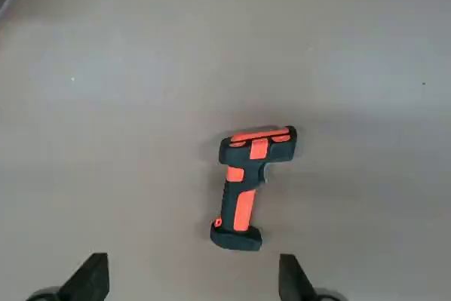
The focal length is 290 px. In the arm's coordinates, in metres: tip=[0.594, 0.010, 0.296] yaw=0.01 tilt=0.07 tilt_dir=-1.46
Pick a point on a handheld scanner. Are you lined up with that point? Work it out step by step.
Handheld scanner: pixel (243, 189)
Spot straight below the gripper: (207, 157)
Offset right in the image ≈ 0.053 m
Offset up in the image ≈ -0.038 m
Image right, in the arm's axes = (cos(yaw), sin(yaw)) = (cos(0.01), sin(0.01)) = (1.000, 0.010)
Image up, in the arm's axes = (-sin(yaw), cos(yaw)) = (-0.010, 1.000)
Move = offset right · image right + offset up · image up = 0.053 · (1.000, 0.010) + (-0.038) · (-0.010, 1.000) = (0.053, -0.037) m
New position = tip + move = (0.594, 0.010) + (0.053, -0.037) = (0.647, -0.027) m
Distance to move = √(0.053² + (-0.037)²) = 0.065 m
Lined up (within 0.02 m)? 0.065 ≥ 0.02, so no
